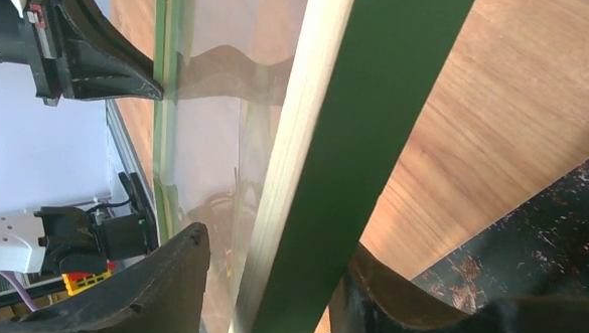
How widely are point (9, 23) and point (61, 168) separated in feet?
1.951

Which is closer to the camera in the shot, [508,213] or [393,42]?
[393,42]

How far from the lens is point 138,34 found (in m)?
0.515

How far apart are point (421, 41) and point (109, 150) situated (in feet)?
2.960

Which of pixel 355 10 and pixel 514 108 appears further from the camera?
pixel 514 108

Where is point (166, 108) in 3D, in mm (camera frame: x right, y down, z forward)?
(-128, -58, 431)

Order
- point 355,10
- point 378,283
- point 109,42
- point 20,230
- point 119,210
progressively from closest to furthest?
point 355,10 < point 378,283 < point 109,42 < point 20,230 < point 119,210

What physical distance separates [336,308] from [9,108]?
80.2cm

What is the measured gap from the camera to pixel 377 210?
0.196m

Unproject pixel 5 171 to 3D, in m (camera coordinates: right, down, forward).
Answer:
(-0.552, 0.010, 0.799)

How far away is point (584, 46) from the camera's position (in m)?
0.115

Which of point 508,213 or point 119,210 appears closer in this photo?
point 508,213

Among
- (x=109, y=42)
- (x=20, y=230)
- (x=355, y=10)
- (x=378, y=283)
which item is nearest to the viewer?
(x=355, y=10)

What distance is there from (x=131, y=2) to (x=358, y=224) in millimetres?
519

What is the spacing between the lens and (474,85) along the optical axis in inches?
5.70

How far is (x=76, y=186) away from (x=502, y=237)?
0.939 m

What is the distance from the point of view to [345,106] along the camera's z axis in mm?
79

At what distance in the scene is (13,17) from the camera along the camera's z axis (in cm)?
33.0

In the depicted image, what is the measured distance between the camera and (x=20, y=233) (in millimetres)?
505

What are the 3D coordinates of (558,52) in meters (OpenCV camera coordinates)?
(0.072, -0.031, 0.121)

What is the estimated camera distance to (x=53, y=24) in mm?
323

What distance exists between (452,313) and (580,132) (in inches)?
2.98

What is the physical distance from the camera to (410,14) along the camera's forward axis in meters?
0.071
